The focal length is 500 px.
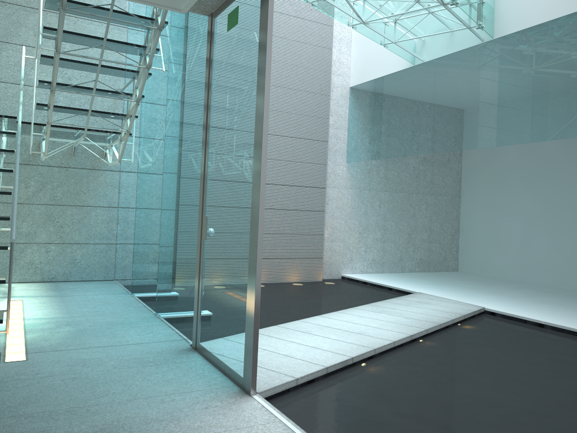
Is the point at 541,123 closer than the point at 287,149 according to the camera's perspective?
Yes

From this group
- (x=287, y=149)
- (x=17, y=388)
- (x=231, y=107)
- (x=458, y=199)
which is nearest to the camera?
(x=17, y=388)

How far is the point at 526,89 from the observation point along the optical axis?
4.60 m

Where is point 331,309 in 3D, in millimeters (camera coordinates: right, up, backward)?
(405, -1047, -4752)

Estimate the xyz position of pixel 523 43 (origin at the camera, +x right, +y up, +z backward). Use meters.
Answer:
(2.19, 1.45, -4.65)

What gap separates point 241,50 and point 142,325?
2.08 m

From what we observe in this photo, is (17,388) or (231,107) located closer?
(17,388)

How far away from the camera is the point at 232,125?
267 cm

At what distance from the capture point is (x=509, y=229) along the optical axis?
732 centimetres

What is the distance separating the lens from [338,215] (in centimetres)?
700

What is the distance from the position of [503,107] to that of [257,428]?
13.2ft

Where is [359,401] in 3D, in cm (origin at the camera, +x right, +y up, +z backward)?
(35, -99, -245)

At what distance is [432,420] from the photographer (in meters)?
2.25

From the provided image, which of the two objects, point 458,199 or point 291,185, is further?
point 458,199

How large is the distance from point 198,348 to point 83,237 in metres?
2.98

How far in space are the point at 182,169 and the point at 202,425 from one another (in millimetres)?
1881

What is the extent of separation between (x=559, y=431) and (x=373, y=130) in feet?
15.7

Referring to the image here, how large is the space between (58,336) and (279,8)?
4.77 meters

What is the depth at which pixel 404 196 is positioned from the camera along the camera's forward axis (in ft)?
24.9

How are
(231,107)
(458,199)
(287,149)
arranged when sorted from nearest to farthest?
(231,107), (287,149), (458,199)

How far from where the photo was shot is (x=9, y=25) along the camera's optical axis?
16.6 ft

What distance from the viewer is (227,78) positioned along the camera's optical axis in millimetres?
2767

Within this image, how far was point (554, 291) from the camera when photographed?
20.6 ft
